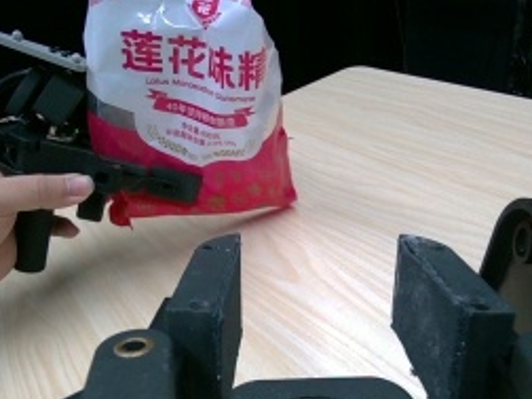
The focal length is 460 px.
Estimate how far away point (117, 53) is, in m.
0.282
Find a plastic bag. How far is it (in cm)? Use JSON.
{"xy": [180, 47], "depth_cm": 28.1}
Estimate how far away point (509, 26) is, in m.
1.343
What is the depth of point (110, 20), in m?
0.274
